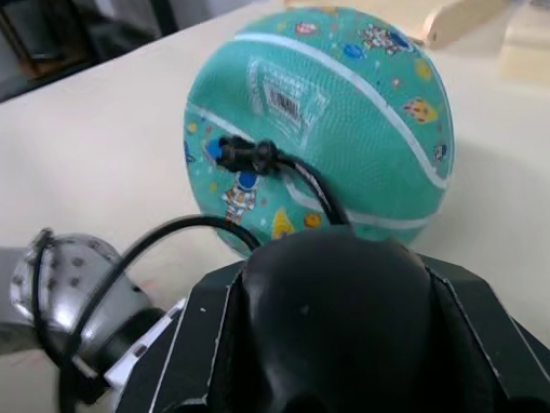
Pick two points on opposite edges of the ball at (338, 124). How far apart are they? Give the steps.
Actual size ≈ 17.2 cm
Edges: (185, 123), (452, 125)
Size in the image = √((452 - 185)² + (125 - 123)²) = 267 px
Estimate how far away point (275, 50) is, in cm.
22.4
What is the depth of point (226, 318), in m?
0.069
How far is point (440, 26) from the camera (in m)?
0.544
